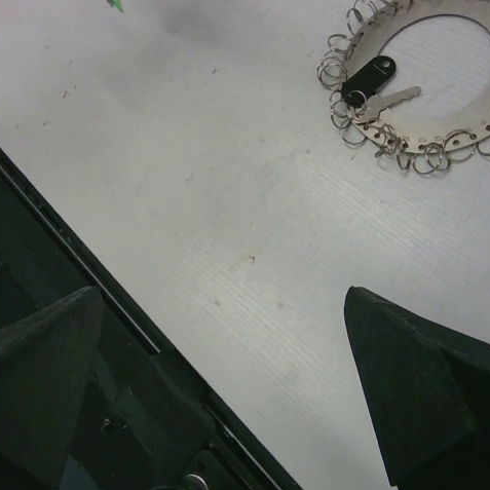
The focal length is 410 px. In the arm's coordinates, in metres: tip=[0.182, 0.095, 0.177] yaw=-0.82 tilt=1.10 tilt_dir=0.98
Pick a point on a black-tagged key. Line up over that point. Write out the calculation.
Black-tagged key: at (366, 82)
Where the gripper would land: (321, 308)
Offset right in the picture ≈ 0.045 m
Offset up in the picture ≈ 0.176 m
Picture right, in the arm's axes = (cos(yaw), sin(yaw)) = (cos(-0.82), sin(-0.82)) = (0.682, -0.731)
Picture up, in the arm's axes = (-sin(yaw), cos(yaw)) = (0.731, 0.682)
Move = offset right × picture right + offset up × picture up = 0.045 × (0.682, -0.731) + 0.176 × (0.731, 0.682) = (0.159, 0.087) m
Goal = tip + move = (0.182, 0.095) + (0.159, 0.087) = (0.341, 0.182) m
Distance to move = √(0.159² + 0.087²) = 0.181 m
Lined up to begin with (within 0.02 m)? 0.181 ≥ 0.02, so no
